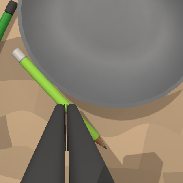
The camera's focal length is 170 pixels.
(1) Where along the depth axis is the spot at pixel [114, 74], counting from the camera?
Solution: Roughly 133 mm.
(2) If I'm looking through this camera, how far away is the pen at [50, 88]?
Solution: It's 137 mm away.
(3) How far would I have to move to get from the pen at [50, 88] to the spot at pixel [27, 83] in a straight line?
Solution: About 25 mm apart.
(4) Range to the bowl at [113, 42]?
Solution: Depth: 134 mm.
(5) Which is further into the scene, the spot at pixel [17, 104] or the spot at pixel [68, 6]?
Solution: The spot at pixel [17, 104] lies farther out.
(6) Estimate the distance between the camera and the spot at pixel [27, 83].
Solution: The depth is 144 mm.
